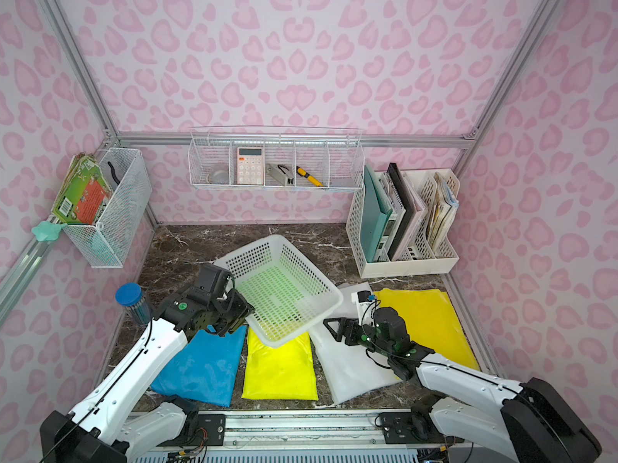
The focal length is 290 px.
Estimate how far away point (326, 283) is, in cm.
84.8
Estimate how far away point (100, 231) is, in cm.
70.7
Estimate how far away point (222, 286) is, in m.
0.604
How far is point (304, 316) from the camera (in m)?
0.873
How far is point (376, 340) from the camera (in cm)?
71.8
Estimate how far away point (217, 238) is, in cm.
118.6
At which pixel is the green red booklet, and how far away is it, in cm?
(85, 189), 74.5 cm
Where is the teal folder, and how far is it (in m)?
(376, 213), 0.834 m
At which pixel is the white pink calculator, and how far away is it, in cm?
(250, 163), 96.7 cm
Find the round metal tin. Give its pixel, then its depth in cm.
(219, 176), 94.9 cm
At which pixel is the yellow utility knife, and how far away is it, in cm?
(299, 171), 101.1 cm
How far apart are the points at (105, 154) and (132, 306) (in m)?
0.468
